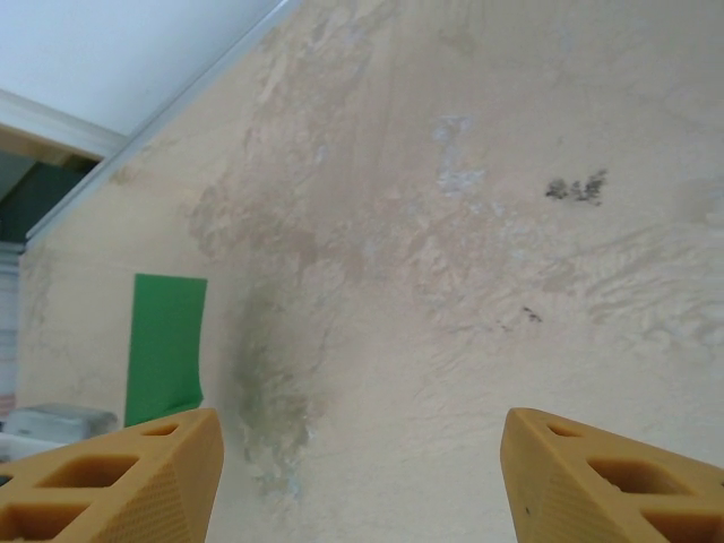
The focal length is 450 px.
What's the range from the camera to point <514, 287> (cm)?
~25.9 centimeters
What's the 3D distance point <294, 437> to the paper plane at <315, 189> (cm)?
no paper plane in this image
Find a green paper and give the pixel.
<165, 345>
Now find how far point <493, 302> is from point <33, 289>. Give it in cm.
~70.5 centimeters
